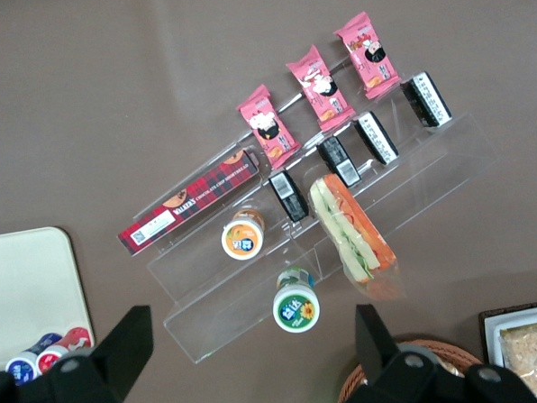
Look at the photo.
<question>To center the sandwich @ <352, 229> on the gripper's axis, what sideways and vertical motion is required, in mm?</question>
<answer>96 millimeters to the right, 28 millimeters down</answer>
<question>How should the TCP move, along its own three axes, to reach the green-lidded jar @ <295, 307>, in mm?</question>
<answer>29 millimeters to the right, 119 millimeters down, 241 millimeters forward</answer>
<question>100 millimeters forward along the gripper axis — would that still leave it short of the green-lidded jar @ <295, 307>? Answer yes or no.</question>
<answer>yes</answer>
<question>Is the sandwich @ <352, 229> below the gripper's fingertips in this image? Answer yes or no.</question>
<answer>no</answer>
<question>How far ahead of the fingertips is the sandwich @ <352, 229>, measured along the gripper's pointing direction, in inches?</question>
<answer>10.1 inches</answer>
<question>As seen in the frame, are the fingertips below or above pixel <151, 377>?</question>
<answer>above</answer>
